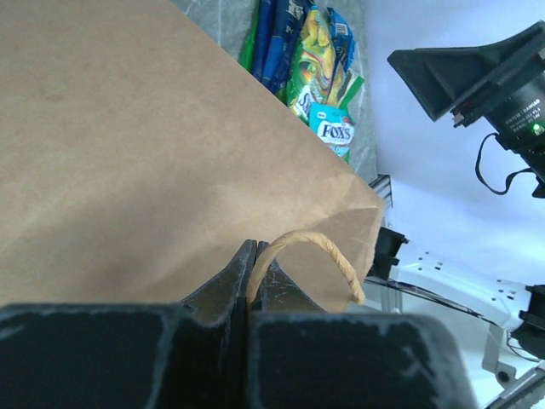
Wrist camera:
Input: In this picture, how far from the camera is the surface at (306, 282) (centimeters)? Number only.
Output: 15.7
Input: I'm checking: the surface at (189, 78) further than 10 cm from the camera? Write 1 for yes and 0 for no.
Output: 1
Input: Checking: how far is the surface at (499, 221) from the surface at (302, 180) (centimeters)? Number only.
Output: 72.5
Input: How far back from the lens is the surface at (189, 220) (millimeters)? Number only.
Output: 159
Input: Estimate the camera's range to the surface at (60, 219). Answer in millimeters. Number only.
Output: 137
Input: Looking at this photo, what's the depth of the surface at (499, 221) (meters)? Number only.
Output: 0.725
